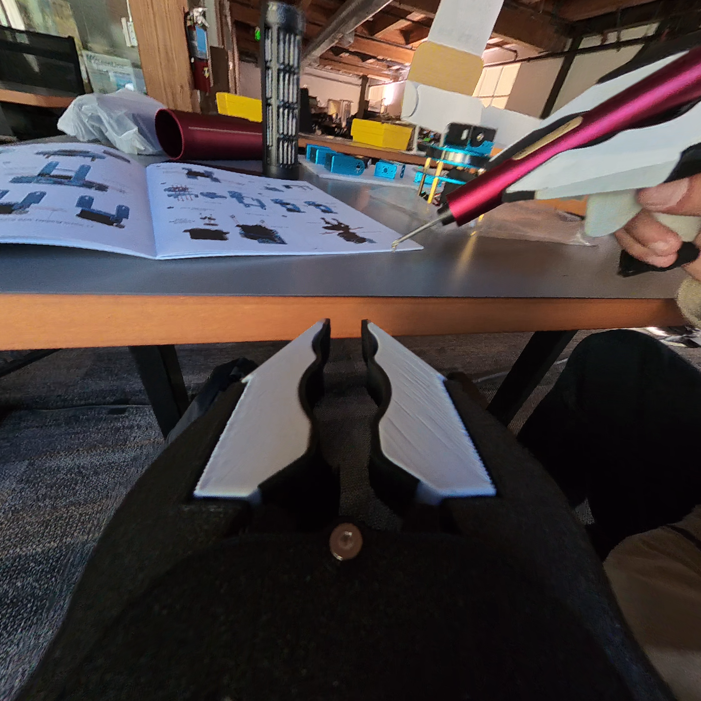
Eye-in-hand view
### Is the gap between the camera and point 101,355 smaller than 3 metres? Write 1 for yes and 0 for no.
1

### How far into the scene is point 250,449, counting from the camera in m? Digits only.
0.072

### How far is point 498,440 from me, looking through this camera in m? Digits only.
0.075

### Report the depth value at point 414,145. Give it in m. Digits only.
1.349

### What's the camera's distance to point 301,366 in m? Digits only.
0.101

### What depth would a depth sensor at the camera report for point 66,182 in m? Digits only.
0.215

